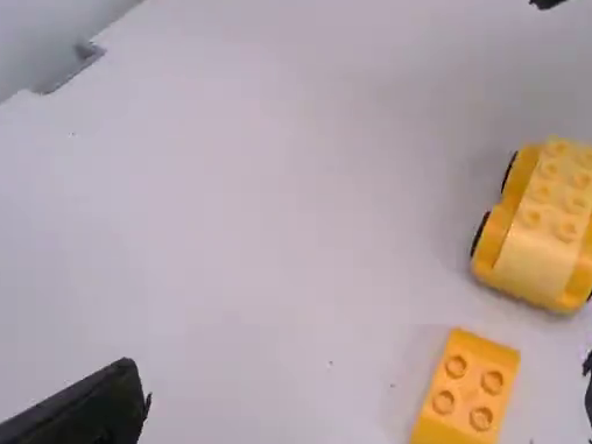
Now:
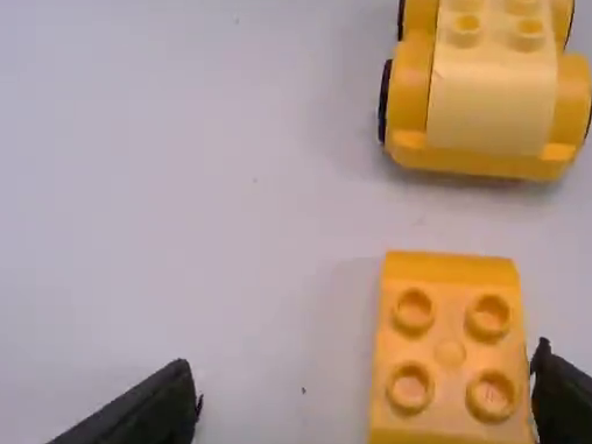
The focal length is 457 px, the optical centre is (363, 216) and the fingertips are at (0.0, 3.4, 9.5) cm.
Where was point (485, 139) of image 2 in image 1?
[527, 281]
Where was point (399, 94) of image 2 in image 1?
[486, 238]
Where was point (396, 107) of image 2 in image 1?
[482, 245]
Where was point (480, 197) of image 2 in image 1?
[520, 310]
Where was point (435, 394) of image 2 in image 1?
[456, 409]
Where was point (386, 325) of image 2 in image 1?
[441, 367]
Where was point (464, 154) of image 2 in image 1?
[513, 285]
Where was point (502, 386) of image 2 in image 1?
[488, 416]
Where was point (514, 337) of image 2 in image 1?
[503, 395]
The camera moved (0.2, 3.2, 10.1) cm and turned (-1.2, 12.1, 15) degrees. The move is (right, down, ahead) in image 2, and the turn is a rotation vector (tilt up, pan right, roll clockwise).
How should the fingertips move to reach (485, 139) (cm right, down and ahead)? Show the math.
In image 1: (527, 281)
Lens distortion: small
Corrected for the turn = (527, 281) rotated by (1.2, -12.1, -15) degrees = (434, 238)
Disparity in y = 238 - 139 = 99 px
Pixels from centre = 238 - 216 = 22 px
Depth = (focal length · move down - pixels from centre · move ahead) / disparity = (457 · 3.2 - 22 · 10.1) / 99 = (1462.4 - 222.2) / 99 = 1240.2 / 99 = 12.5 cm
Right of the camera = (x - centre x) · depth / focal length = (485 - 363) · 12.5 / 457 = 3.3 cm
Down from the camera = (y - centre y) · depth / focal length = (139 - 216) · 12.5 / 457 = -2.1 cm
Offset = (right, down, depth) - fingertips = (3.3, -2.1, 12.5) - (0.0, 3.4, 9.5) = (3.3, -5.5, 3.0) cm
Is that point where the fingertips would close? no
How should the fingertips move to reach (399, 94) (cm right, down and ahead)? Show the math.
In image 1: (486, 238)
Lens distortion: small
Corrected for the turn = (486, 238) rotated by (1.2, -12.1, -15) degrees = (388, 209)
Disparity in y = 209 - 94 = 115 px
Pixels from centre = 209 - 216 = -7 px
Depth = (focal length · move down - pixels from centre · move ahead) / disparity = (457 · 3.2 - (-7) · 10.1) / 115 = (1462.4 - (-70.7)) / 115 = 1533.1 / 115 = 13.3 cm
Right of the camera = (x - centre x) · depth / focal length = (399 - 363) · 13.3 / 457 = 1.0 cm
Down from the camera = (y - centre y) · depth / focal length = (94 - 216) · 13.3 / 457 = -3.6 cm
Offset = (right, down, depth) - fingertips = (1.0, -3.6, 13.3) - (0.0, 3.4, 9.5) = (1.0, -7.0, 3.8) cm
Is that point where the fingertips would close? no
